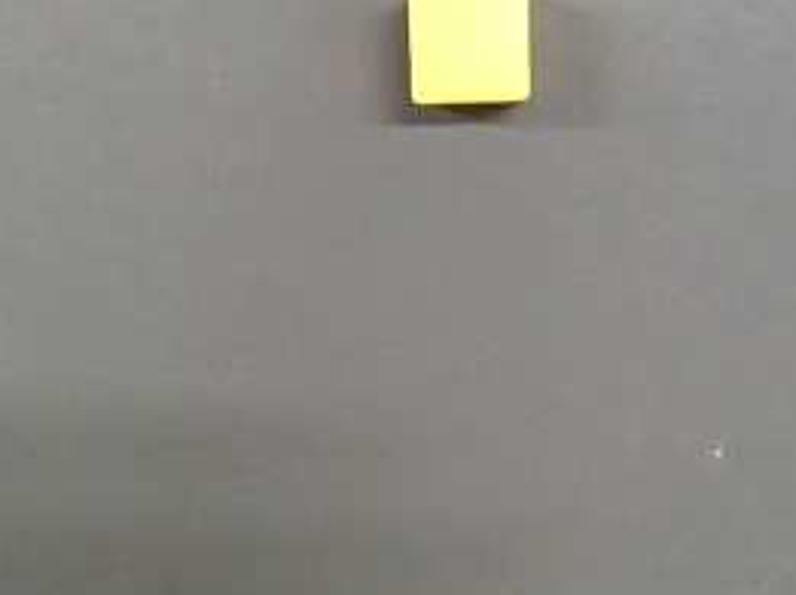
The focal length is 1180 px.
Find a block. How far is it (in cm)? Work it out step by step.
Location: (465, 25)
Opposite edges: (410, 44), (529, 44)
Size in pixels = 529 − 410 = 119 px
Real size ≈ 5.0 cm
Depth = focal length × real size ÷ size in pixels = 1180 × 5.0 ÷ 119 = 49.6 cm
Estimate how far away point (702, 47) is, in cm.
54.0
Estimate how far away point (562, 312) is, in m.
0.562
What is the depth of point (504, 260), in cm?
55.9
